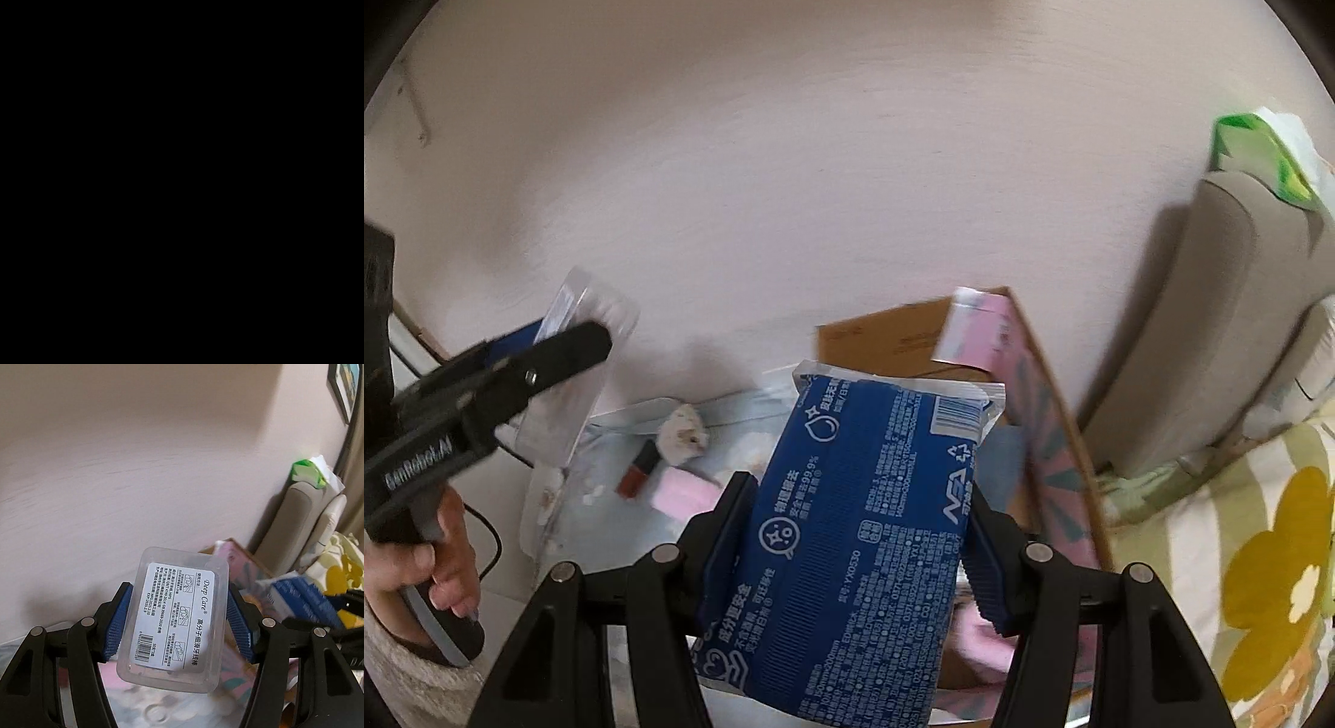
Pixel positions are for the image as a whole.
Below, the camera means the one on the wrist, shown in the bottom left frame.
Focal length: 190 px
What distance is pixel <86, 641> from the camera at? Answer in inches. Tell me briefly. Estimated at 2.6 inches.
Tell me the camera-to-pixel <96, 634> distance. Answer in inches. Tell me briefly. Looks like 2.9 inches.
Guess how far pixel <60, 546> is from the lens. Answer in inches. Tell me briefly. 8.4 inches or so.
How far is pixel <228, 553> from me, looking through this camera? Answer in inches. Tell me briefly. That's 15.8 inches.
